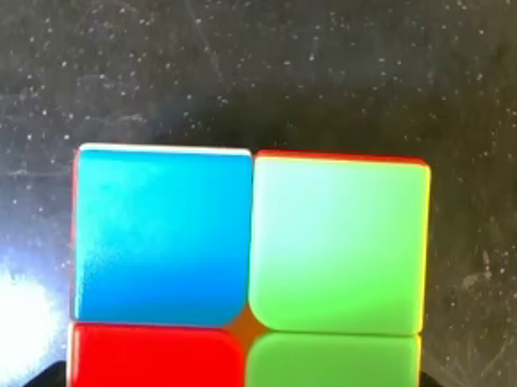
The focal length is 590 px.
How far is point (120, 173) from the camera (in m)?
0.081
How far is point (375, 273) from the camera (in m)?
0.082
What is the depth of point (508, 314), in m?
0.134
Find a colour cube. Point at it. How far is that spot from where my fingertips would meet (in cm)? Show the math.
Where the fingertips would meet: at (239, 377), depth ≈ 9.9 cm
Colour cube: at (250, 255), depth ≈ 8.1 cm
Forward = object depth - fingertip depth = 8.1 - 9.9 = -1.8 cm
Right of the fingertips ≈ 0.1 cm
Down from the fingertips ≈ -2.2 cm
Distance = √(forward² + right² + down²) = √((-1.8)² + 0.1² + (-2.2)²) = 2.8 cm
